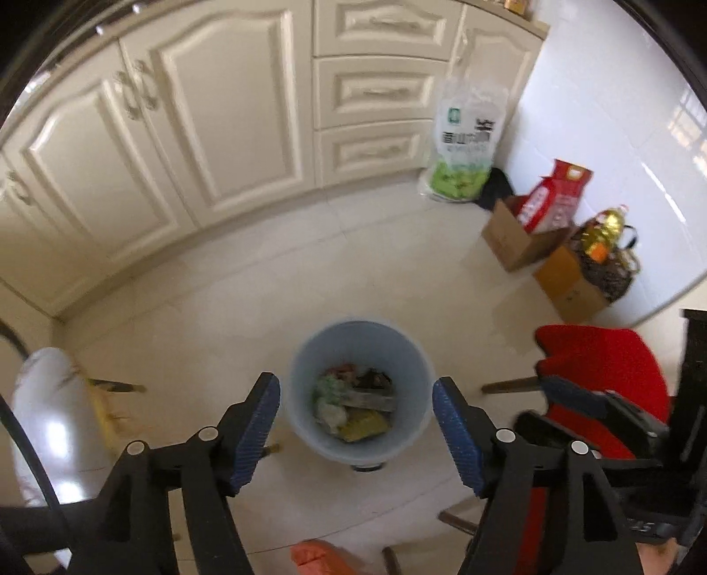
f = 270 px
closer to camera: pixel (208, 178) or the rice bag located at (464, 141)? pixel (208, 178)
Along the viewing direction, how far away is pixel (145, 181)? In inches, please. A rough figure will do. 17
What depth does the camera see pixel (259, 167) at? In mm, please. 557
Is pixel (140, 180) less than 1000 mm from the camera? yes
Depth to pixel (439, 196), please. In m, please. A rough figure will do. 0.84
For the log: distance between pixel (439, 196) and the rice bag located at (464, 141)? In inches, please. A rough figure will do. 8
